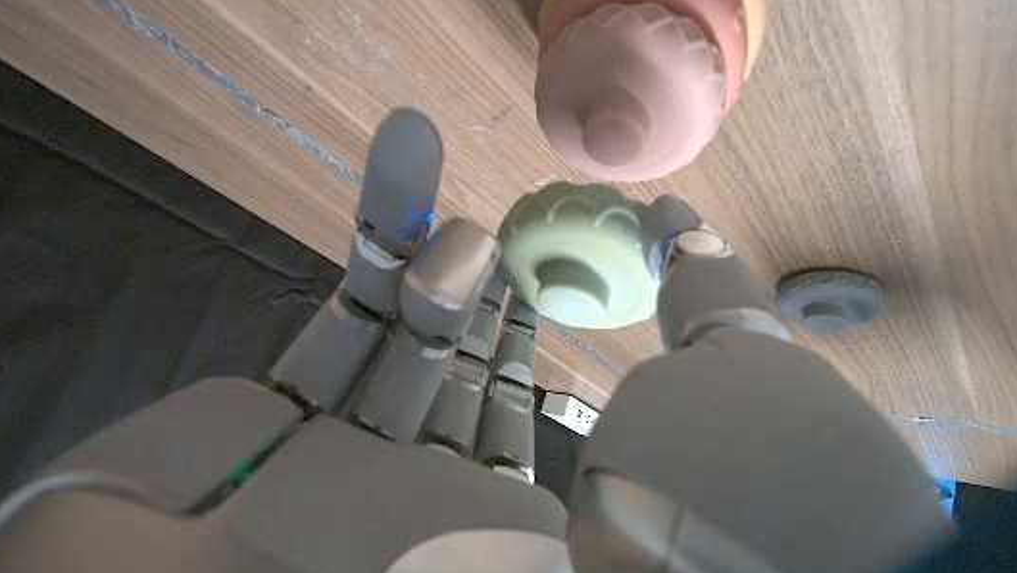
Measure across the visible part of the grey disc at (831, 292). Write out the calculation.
Actual size ≈ 4.5 cm
Edges: (831, 268), (831, 333)
Size in pixels = 333 - 268 = 65 px
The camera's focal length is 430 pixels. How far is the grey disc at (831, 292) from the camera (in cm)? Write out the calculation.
Distance from the camera = focal length * actual size / size in pixels = 430 * 4.5 / 65 = 29.8 cm
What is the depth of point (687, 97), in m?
0.155
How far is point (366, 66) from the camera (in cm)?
27.3
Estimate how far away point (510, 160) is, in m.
0.302
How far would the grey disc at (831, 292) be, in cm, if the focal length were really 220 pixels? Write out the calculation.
Distance from the camera = focal length * actual size / size in pixels = 220 * 4.5 / 65 = 15.2 cm
